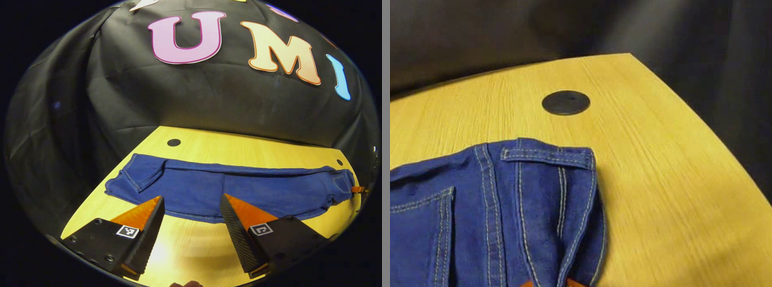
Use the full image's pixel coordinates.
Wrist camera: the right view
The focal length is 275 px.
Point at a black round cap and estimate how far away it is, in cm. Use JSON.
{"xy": [566, 102], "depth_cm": 32.5}
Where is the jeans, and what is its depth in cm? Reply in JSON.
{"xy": [390, 250], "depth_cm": 16.9}
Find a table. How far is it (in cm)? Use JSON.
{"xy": [687, 215], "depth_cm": 20.4}
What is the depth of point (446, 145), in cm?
29.2
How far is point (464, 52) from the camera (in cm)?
35.9
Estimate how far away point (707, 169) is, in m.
0.235
